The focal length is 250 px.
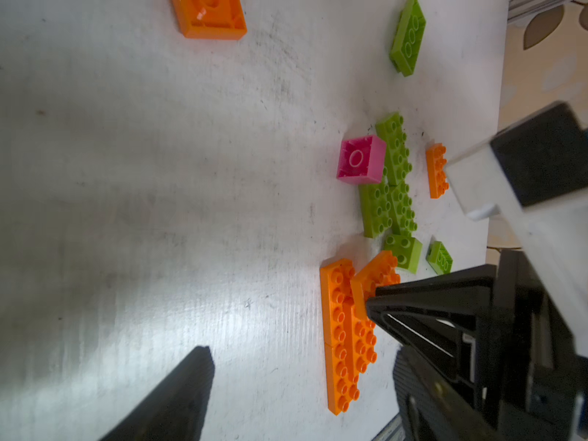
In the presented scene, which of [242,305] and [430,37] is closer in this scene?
[242,305]

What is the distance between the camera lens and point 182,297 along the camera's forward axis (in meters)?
0.135

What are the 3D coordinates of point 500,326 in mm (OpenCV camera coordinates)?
(100, 48, 115)

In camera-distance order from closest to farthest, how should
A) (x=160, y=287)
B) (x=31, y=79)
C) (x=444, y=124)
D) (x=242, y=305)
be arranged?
1. (x=31, y=79)
2. (x=160, y=287)
3. (x=242, y=305)
4. (x=444, y=124)

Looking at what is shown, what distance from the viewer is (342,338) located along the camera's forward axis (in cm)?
20.7

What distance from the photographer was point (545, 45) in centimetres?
54.0

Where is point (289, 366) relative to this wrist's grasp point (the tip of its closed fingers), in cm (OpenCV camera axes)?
(-0.7, 5.3, 9.3)

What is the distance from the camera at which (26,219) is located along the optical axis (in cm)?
9.7

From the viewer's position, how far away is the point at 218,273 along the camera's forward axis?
0.481ft

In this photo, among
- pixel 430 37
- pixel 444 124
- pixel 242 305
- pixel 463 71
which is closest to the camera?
pixel 242 305

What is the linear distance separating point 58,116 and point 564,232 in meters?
0.213

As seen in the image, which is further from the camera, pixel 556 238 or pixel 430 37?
pixel 430 37

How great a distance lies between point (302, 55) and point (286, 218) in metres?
0.108

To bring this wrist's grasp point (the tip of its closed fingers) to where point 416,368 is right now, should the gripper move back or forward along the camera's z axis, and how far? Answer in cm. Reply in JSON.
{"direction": "back", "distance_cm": 1.7}

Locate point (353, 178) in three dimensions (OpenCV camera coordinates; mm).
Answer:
(49, -32, 199)

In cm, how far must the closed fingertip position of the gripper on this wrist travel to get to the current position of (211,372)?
3.7

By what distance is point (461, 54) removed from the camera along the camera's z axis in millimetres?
365

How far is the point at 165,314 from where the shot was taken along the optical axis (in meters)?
0.130

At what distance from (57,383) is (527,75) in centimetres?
88.4

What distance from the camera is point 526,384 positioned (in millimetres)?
102

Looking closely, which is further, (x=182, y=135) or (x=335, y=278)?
(x=335, y=278)

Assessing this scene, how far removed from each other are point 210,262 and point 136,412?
8.2 cm

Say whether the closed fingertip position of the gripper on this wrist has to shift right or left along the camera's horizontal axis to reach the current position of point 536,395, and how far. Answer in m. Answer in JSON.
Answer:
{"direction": "right", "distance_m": 0.090}

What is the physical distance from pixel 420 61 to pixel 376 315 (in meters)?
0.277

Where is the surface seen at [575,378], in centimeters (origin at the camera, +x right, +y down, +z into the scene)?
(10.6, 5.6, 8.8)

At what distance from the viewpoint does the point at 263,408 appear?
175 millimetres

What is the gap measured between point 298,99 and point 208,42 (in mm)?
64
